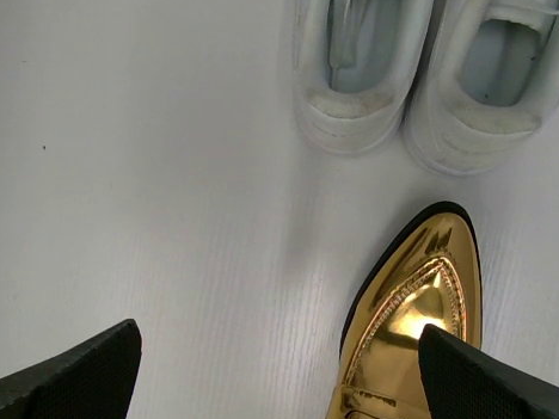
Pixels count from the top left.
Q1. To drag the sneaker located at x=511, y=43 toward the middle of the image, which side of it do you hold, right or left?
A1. left

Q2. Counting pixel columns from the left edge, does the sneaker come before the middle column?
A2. no

